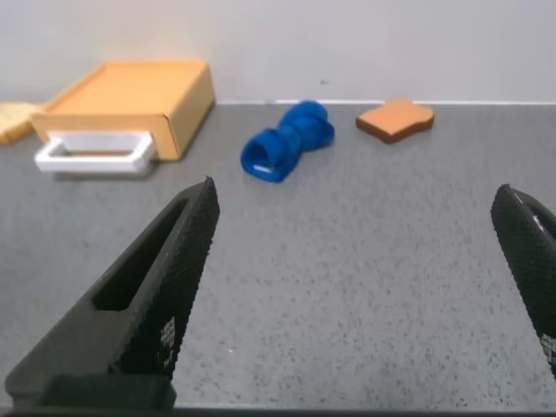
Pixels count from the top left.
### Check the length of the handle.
around 156 mm

